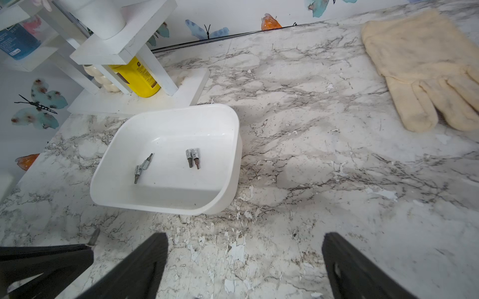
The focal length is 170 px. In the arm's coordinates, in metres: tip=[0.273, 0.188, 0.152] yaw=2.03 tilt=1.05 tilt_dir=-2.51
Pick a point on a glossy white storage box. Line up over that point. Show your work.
Glossy white storage box: pixel (173, 188)
Spot straight below the gripper: (272, 254)
Gap right in the picture ≈ -0.165 m
Gap up in the picture ≈ 0.093 m
Picture right, in the arm's axes = (cos(yaw), sin(yaw)) = (cos(2.03), sin(2.03)) = (-0.443, 0.896)
Picture up, in the arm's axes = (-sin(yaw), cos(yaw)) = (-0.896, -0.443)
Move = gap right * picture right + gap up * picture up = -0.165 * (-0.443, 0.896) + 0.093 * (-0.896, -0.443) = (-0.010, -0.189) m
Target = tip + move = (0.273, 0.188) + (-0.010, -0.189) = (0.263, -0.001) m
Length of the move = sqrt((-0.010)^2 + (-0.189)^2) = 0.189 m
Lined up to begin with (within 0.02 m)? 0.189 >= 0.02, so no
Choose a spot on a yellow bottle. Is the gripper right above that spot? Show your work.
Yellow bottle: pixel (132, 72)
Spot straight below the gripper: (272, 254)
Gap right in the picture ≈ -0.260 m
Gap up in the picture ≈ 0.311 m
Picture right, in the arm's axes = (cos(yaw), sin(yaw)) = (cos(2.03), sin(2.03)) = (-0.443, 0.896)
Picture up, in the arm's axes = (-sin(yaw), cos(yaw)) = (-0.896, -0.443)
Move = gap right * picture right + gap up * picture up = -0.260 * (-0.443, 0.896) + 0.311 * (-0.896, -0.443) = (-0.163, -0.371) m
Target = tip + move = (0.273, 0.188) + (-0.163, -0.371) = (0.110, -0.183) m
Length of the move = sqrt((-0.163)^2 + (-0.371)^2) = 0.405 m
Lined up (within 0.02 m)? 0.405 >= 0.02, so no
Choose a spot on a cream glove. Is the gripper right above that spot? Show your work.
Cream glove: pixel (424, 56)
Spot straight below the gripper: (272, 254)
Gap right in the picture ≈ 0.268 m
Gap up in the picture ≈ 0.255 m
Picture right, in the arm's axes = (cos(yaw), sin(yaw)) = (cos(2.03), sin(2.03)) = (-0.443, 0.896)
Picture up, in the arm's axes = (-sin(yaw), cos(yaw)) = (-0.896, -0.443)
Move = gap right * picture right + gap up * picture up = 0.268 * (-0.443, 0.896) + 0.255 * (-0.896, -0.443) = (-0.347, 0.127) m
Target = tip + move = (0.273, 0.188) + (-0.347, 0.127) = (-0.074, 0.315) m
Length of the move = sqrt((-0.347)^2 + 0.127^2) = 0.370 m
Lined up (within 0.02 m)? 0.370 >= 0.02, so no
